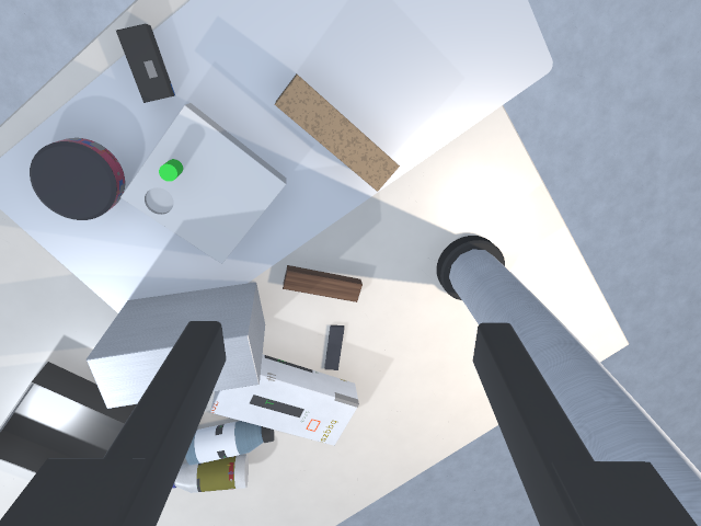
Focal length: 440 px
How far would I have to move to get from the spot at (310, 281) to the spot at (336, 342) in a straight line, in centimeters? 11.2 centimetres
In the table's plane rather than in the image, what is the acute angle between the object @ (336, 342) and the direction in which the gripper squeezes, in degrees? 83°
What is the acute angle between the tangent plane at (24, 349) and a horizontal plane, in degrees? 0°
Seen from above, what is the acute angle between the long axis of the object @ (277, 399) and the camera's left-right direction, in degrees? 26°
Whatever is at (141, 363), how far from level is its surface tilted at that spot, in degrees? 0°
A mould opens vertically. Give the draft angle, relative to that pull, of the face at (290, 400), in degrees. 90°
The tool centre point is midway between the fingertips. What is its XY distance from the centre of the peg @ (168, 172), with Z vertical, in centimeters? 14.6 centimetres
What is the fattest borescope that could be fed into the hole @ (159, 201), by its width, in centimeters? 3.1 centimetres
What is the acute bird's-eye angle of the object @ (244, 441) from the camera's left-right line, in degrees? 9°
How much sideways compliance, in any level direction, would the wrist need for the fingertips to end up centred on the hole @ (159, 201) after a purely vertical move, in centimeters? 17.4 centimetres
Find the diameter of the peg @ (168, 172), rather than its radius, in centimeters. 1.8 centimetres
